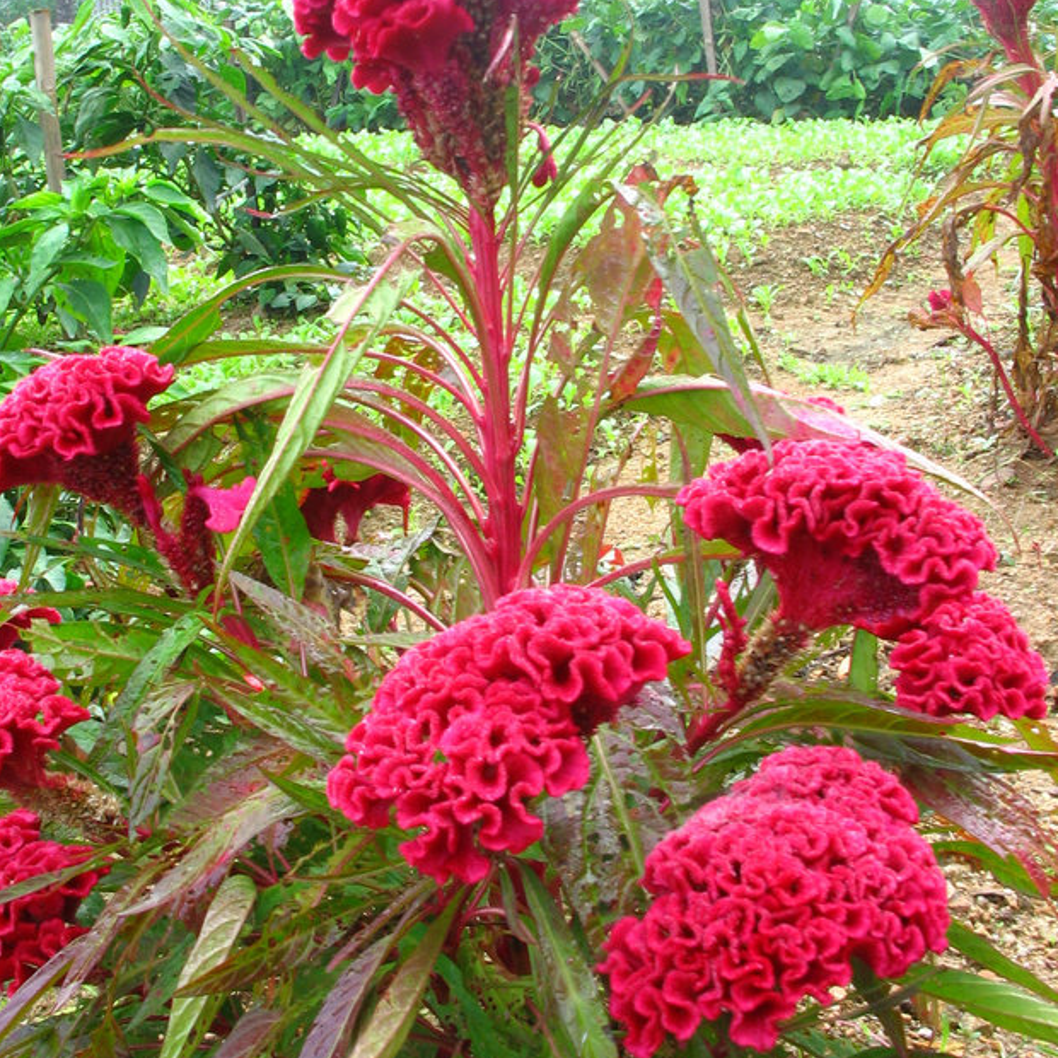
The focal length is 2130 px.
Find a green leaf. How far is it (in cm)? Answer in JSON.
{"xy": [325, 388], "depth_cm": 108.7}
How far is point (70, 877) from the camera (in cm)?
124.4
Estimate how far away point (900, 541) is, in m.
1.114
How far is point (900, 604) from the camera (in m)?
1.145
